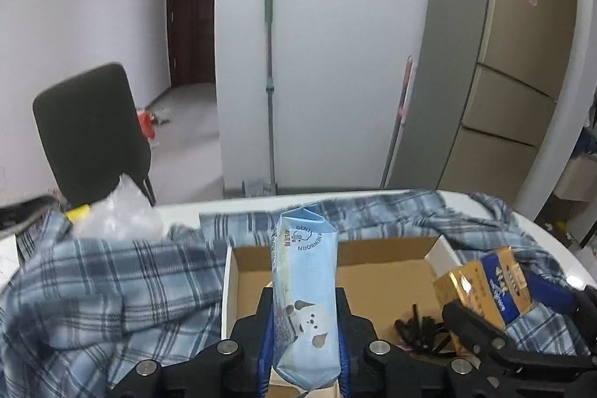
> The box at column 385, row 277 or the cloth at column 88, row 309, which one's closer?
the cloth
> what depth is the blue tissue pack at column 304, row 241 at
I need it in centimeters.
10.7 centimeters
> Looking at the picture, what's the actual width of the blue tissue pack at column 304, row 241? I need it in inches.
0.9 inches
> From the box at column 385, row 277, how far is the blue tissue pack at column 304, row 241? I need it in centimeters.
21.5 centimeters
